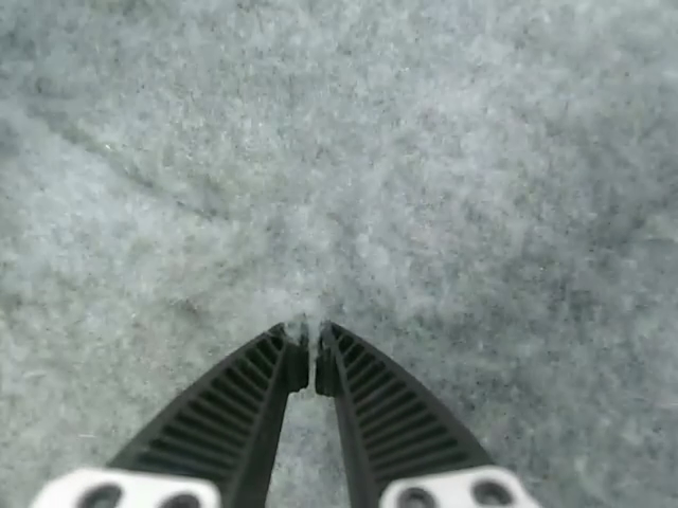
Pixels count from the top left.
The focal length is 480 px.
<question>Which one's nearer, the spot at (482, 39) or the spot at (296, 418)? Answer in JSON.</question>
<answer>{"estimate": "spot at (296, 418)"}</answer>
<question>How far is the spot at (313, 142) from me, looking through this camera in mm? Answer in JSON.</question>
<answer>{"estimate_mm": 141}</answer>
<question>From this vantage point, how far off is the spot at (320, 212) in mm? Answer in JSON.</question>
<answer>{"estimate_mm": 139}</answer>
